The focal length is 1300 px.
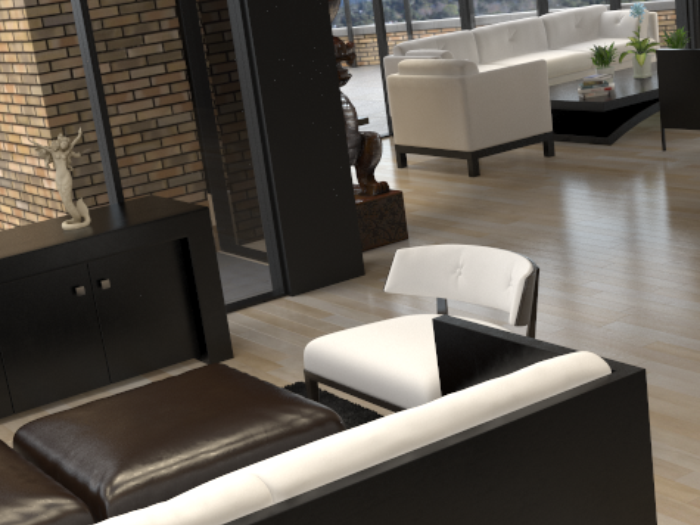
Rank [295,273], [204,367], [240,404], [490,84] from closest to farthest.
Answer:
[240,404] < [204,367] < [295,273] < [490,84]

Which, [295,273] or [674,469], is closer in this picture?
[674,469]

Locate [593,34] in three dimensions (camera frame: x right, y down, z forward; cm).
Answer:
(241, -225, 1297)

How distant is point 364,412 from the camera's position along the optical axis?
520 centimetres

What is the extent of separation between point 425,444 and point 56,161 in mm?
3453

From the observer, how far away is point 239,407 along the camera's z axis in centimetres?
406

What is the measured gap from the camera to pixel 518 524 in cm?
298

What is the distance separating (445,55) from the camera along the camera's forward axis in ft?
37.2

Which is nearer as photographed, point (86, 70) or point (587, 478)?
point (587, 478)

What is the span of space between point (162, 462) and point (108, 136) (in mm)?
3024

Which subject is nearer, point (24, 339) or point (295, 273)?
point (24, 339)

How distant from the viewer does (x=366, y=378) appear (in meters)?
4.50

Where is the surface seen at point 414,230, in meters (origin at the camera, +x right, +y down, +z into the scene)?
(0.41, -0.20, 8.28)

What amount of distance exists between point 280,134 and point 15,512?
3.70 metres

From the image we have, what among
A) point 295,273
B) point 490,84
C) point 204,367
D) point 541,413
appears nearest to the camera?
point 541,413

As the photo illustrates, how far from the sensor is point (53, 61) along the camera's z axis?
20.8ft

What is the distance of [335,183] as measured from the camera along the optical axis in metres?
7.18

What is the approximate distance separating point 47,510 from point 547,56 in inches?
366

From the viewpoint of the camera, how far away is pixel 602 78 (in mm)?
10398

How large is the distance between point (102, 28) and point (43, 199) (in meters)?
0.89

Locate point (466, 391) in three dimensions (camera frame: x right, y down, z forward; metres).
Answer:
(0.27, 0.30, 3.00)

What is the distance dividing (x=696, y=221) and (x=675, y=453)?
3329mm

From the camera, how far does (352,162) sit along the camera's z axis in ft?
26.5
